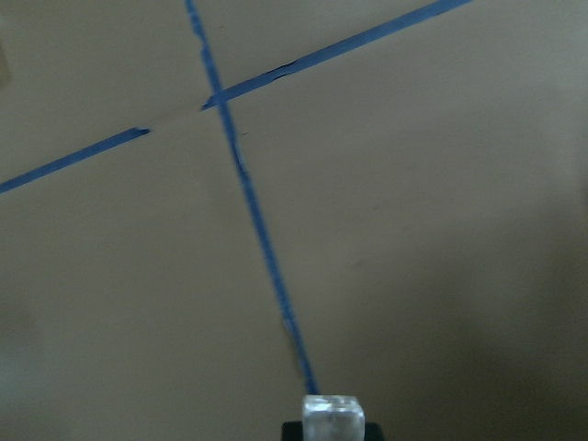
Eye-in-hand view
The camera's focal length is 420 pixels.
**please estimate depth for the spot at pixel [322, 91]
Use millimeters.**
About 346 millimeters from the camera.

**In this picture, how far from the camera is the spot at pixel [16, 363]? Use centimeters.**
Roughly 43.1 centimeters from the viewpoint.

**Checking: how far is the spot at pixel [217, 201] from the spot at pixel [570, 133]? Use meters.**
roughly 0.277 meters

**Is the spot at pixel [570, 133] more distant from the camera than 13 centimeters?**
Yes.

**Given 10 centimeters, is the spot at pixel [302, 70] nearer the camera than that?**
No.

